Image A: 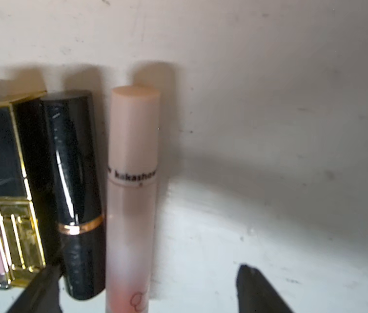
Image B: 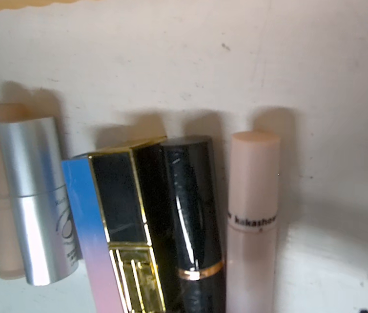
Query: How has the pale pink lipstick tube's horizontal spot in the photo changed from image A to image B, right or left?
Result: Right
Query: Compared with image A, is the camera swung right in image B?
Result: No
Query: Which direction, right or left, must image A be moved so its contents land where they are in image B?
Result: Right
